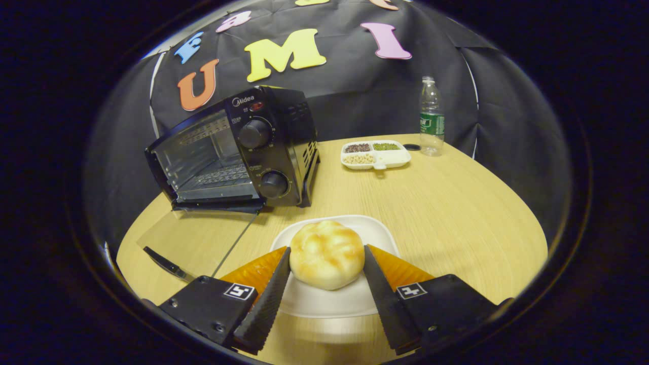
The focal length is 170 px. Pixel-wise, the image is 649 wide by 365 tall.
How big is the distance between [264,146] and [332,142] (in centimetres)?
37.7

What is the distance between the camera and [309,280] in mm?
110

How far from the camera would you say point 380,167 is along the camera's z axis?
0.971 ft

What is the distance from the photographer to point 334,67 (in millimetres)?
473

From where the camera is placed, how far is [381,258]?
114mm

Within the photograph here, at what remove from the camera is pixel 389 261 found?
108 mm

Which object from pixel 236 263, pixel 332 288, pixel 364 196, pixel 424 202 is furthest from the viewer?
pixel 364 196

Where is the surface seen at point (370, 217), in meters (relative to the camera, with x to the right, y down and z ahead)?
(0.057, 0.046, 0.200)

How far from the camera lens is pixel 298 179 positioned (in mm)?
216

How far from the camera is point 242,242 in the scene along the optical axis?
204mm

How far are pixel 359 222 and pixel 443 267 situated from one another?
12.6 cm

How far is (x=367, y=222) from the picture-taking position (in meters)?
0.20

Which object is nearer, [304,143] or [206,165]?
[304,143]

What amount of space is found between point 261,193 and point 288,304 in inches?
6.22

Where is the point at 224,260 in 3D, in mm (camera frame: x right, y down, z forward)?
(-142, 119, 173)

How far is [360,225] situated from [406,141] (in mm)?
366

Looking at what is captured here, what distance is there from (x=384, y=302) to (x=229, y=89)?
0.86m

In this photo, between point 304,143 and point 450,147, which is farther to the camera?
point 450,147

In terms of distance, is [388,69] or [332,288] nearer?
[332,288]

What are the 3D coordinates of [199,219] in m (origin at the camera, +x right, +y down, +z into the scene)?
(-0.273, 0.081, 0.265)

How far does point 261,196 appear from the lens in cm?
23.3

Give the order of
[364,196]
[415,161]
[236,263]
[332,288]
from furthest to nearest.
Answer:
1. [415,161]
2. [364,196]
3. [236,263]
4. [332,288]

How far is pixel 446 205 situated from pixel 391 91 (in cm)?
56.3
